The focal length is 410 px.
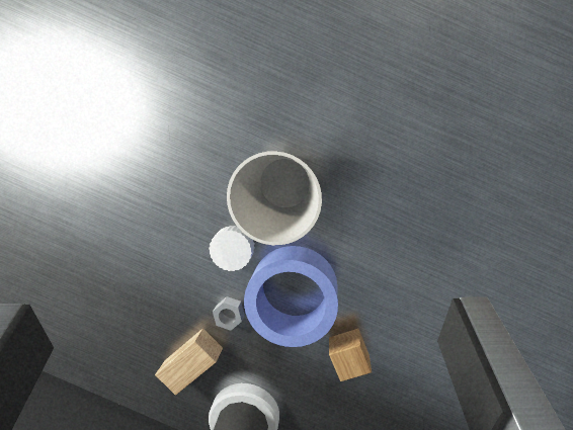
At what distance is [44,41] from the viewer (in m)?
0.46

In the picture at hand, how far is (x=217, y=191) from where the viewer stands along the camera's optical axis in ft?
1.56

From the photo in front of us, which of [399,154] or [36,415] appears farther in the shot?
[36,415]

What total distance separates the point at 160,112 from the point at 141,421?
1.795ft

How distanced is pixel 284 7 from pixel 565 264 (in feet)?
1.36

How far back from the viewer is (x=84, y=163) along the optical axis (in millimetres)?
485

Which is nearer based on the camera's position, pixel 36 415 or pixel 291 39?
pixel 291 39

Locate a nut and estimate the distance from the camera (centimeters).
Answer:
[225, 320], 50.4 centimeters

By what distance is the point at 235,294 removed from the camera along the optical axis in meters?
0.50

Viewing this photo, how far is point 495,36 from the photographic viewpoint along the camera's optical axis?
405 millimetres

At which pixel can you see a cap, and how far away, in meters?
[231,249], 0.469 meters

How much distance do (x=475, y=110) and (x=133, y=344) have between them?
1.626ft

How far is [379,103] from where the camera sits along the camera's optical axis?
433 mm

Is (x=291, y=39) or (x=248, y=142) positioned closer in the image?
(x=291, y=39)

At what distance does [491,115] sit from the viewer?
42.3cm

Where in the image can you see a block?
(349,355)

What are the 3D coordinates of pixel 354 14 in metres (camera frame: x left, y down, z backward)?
(-0.070, -0.204, -0.415)

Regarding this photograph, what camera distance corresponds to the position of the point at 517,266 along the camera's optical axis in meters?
0.46

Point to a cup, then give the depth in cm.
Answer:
(273,197), 46.6 cm

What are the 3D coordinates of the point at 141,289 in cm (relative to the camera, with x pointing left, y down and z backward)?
(18.1, 9.3, -51.7)

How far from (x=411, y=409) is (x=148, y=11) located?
55.7 centimetres
